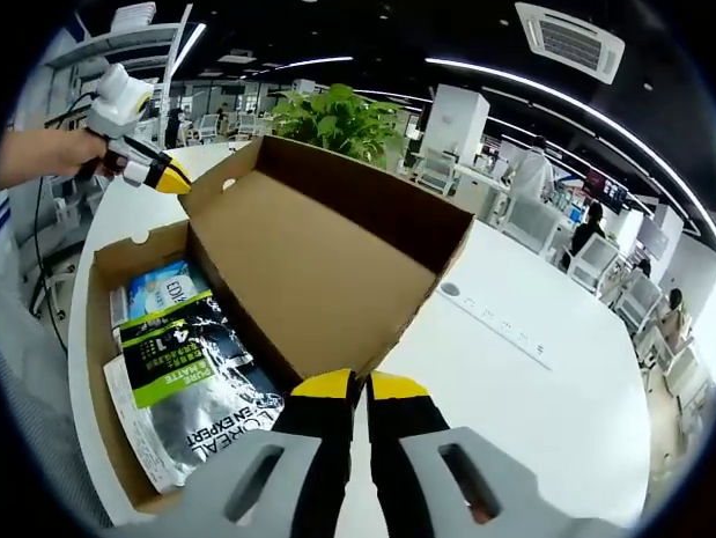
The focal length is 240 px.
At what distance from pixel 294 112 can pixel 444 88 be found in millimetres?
5765

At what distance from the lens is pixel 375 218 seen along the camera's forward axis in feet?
0.73

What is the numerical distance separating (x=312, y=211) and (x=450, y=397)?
26.4 centimetres

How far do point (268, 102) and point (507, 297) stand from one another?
24.493ft

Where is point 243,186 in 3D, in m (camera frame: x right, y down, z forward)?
(-0.158, -0.113, 0.298)

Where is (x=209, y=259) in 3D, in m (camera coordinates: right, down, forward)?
(-0.155, -0.009, 0.222)

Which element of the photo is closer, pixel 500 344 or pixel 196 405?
pixel 196 405

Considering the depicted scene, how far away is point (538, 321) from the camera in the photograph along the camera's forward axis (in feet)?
1.32

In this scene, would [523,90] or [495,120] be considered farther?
[495,120]

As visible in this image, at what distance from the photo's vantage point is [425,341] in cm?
31.4

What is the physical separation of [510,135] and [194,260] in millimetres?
7109

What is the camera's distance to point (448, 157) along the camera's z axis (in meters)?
2.86

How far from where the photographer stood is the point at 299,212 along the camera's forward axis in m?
0.25

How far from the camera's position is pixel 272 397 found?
154 millimetres

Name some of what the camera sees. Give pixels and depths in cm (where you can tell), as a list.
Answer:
- lid [312, 269]: 21.1 cm
- pouch [185, 373]: 14.1 cm
- white power strip [497, 321]: 38.1 cm
- box [98, 338]

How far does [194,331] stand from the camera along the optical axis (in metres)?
0.18

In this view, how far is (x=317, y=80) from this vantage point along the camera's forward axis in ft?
17.14

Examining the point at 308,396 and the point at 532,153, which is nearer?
the point at 308,396
